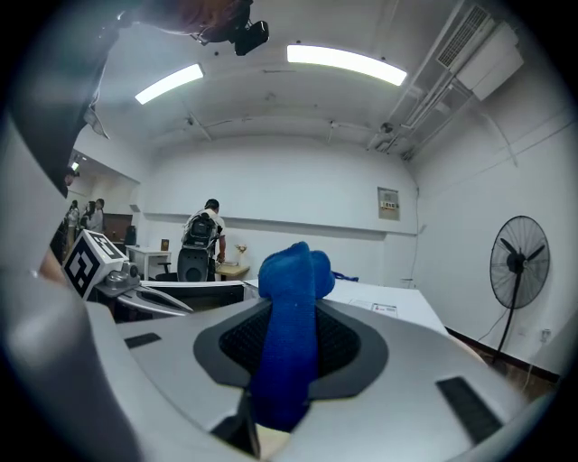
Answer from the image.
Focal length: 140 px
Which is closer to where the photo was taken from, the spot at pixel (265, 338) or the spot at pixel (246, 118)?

the spot at pixel (265, 338)

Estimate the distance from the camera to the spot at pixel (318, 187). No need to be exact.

approximately 7 ft

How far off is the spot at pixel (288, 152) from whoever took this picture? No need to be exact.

approximately 7 ft

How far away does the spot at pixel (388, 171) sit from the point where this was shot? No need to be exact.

approximately 7 ft

